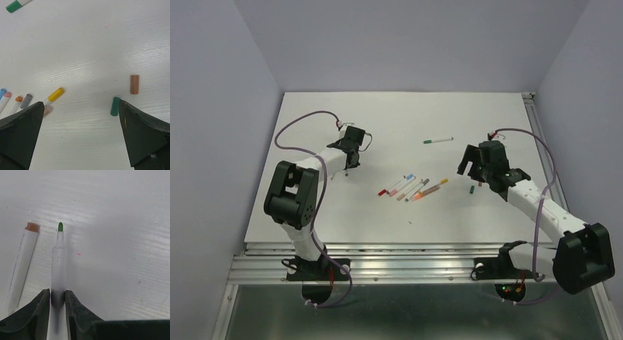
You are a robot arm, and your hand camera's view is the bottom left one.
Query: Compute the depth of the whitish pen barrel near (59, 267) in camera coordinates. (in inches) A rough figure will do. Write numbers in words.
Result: Six inches
